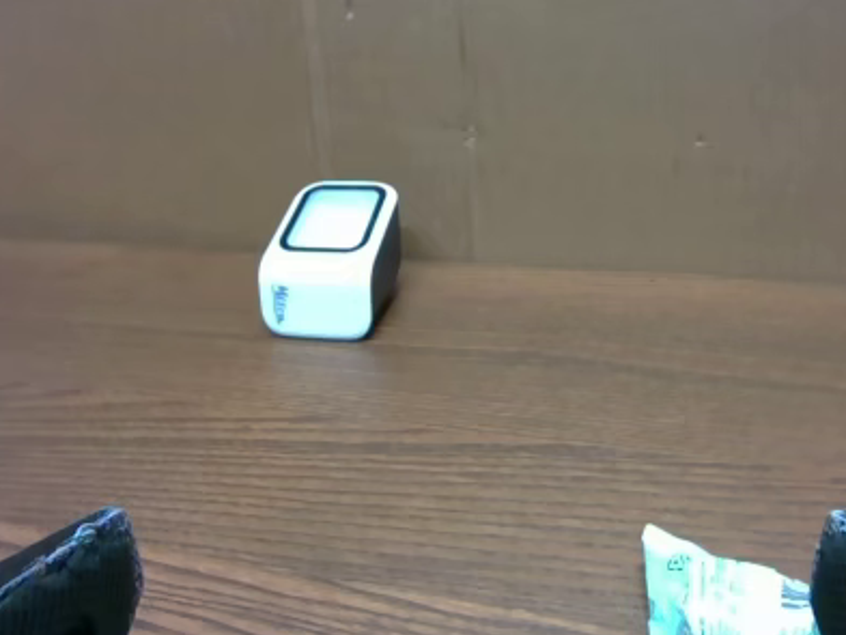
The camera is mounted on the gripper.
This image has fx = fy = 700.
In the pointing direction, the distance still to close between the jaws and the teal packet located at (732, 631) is 11.2 centimeters.
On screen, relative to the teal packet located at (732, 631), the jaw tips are higher.
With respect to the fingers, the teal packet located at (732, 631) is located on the right.
